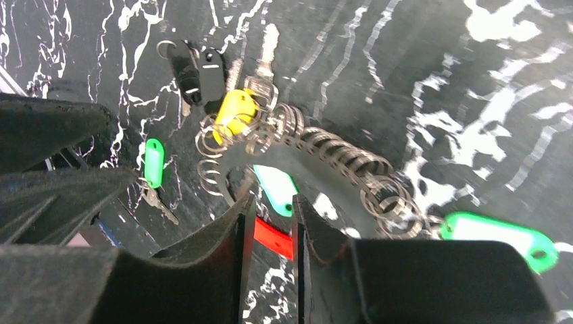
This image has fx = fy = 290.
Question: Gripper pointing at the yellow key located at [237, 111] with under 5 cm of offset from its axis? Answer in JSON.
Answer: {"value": true}

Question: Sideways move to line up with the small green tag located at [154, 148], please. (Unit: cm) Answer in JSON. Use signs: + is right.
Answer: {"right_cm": -11.1}

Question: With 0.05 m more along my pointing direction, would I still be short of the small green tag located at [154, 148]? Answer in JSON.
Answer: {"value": true}

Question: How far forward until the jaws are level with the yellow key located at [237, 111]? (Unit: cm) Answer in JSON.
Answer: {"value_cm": 7.2}

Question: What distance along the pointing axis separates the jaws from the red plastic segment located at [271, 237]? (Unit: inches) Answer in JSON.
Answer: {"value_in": 0.7}

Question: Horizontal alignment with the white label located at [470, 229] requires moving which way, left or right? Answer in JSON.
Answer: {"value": "right"}

